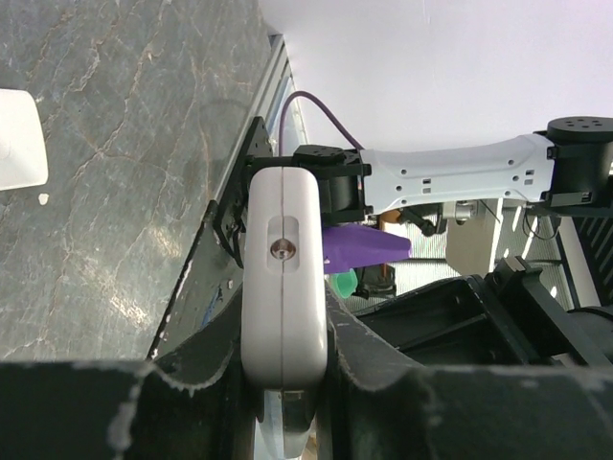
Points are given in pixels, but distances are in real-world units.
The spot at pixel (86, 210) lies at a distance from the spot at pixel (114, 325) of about 0.08 m.
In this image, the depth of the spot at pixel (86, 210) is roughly 0.26 m.
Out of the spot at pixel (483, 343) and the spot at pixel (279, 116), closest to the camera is the spot at pixel (483, 343).
